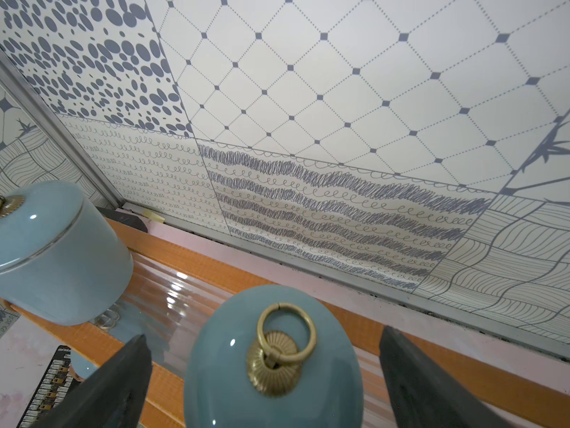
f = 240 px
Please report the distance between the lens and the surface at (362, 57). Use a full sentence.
In camera coordinates, the surface at (362, 57) has a depth of 23.2 centimeters.
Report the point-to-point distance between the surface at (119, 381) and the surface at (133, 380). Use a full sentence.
A straight line from the surface at (119, 381) to the surface at (133, 380) would be 0.9 centimeters long.
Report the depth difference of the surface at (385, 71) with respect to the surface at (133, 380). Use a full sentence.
The surface at (385, 71) sits deeper in the scene than the surface at (133, 380), by 15.4 centimeters.
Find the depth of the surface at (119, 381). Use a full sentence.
The range from the camera to the surface at (119, 381) is 7.3 centimeters.
